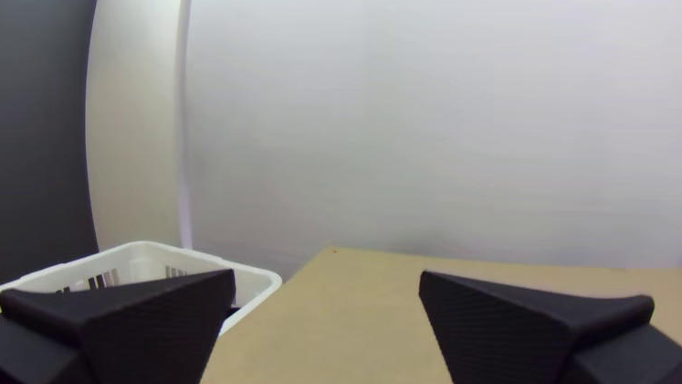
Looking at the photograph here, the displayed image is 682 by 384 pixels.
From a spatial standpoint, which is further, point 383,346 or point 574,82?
point 574,82

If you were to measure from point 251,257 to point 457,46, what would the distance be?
653mm

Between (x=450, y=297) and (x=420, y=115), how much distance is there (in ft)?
1.725

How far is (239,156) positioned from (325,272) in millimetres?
361

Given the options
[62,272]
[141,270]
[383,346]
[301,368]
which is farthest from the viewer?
[141,270]

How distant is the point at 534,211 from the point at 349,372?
1.543 feet

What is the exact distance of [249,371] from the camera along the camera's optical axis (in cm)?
25.6

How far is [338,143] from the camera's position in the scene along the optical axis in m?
0.625

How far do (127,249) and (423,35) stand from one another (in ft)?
2.485

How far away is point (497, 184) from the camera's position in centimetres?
54.4

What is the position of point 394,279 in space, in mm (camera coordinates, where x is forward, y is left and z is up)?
(465, -83, -133)

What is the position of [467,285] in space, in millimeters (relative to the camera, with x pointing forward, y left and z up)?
(79, -35, -25)

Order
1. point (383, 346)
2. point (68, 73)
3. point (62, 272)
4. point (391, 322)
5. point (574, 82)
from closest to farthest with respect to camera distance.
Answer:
point (383, 346) < point (391, 322) < point (62, 272) < point (574, 82) < point (68, 73)

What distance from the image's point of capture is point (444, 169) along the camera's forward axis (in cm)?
57.2

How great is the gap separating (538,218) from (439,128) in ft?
0.861

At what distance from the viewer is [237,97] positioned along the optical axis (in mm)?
673

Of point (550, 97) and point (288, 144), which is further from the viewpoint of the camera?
point (288, 144)

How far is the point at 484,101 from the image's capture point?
52.7 cm

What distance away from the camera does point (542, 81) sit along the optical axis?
0.482 metres

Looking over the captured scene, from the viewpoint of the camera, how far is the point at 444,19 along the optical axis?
519 mm

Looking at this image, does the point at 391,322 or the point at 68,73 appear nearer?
the point at 391,322

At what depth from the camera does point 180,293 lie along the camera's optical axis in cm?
6.8

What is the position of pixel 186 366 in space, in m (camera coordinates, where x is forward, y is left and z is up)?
(0.067, 0.040, -0.046)
